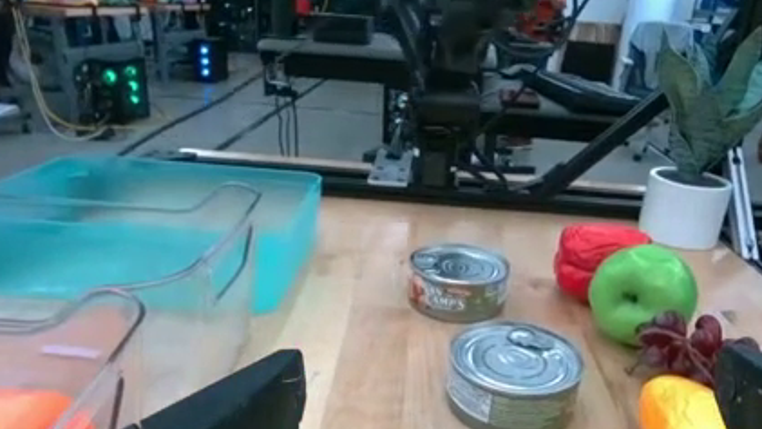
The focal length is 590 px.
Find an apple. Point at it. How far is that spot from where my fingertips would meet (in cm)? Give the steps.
Where the fingertips would meet: at (509, 368), depth ≈ 11.0 cm
Apple: at (641, 286), depth ≈ 43.9 cm
Ahead = object depth - fingertip depth = 43.9 - 11.0 = 32.9 cm
Right of the fingertips ≈ 13.0 cm
Down from the fingertips ≈ -0.3 cm
Distance = √(ahead² + right² + down²) = √(32.9² + 13.0² + (-0.3)²) = 35.4 cm
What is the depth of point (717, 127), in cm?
67.0
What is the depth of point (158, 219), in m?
0.44
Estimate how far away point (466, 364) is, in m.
0.37
